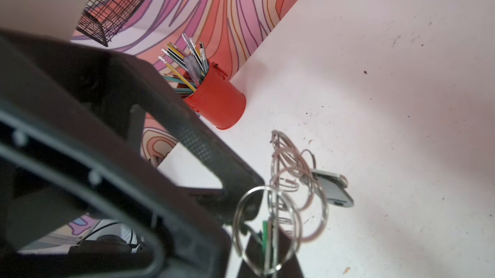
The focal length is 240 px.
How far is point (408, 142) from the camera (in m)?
0.296
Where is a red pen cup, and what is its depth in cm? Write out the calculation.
Location: (218, 101)
Endpoints: (200, 83), (242, 114)
Size in pixels = √((242 − 200)² + (114 − 83)²) = 52 px
True size ≈ 10.8 cm
Depth = focal length × true size / size in pixels = 240 × 10.8 / 52 = 49.8 cm
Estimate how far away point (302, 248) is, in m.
0.304
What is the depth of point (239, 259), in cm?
34.2
